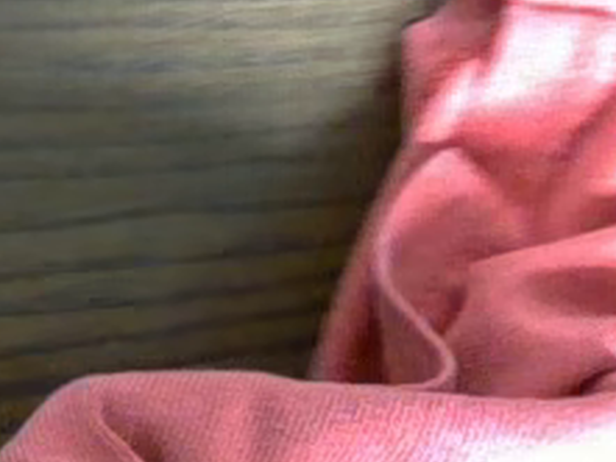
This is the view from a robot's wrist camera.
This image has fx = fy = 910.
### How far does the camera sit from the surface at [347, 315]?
Roughly 156 mm

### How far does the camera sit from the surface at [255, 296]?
Roughly 153 mm

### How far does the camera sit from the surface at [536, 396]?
Roughly 159 mm

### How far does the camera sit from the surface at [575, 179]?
Roughly 173 mm

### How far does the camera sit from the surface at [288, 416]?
Roughly 125 mm

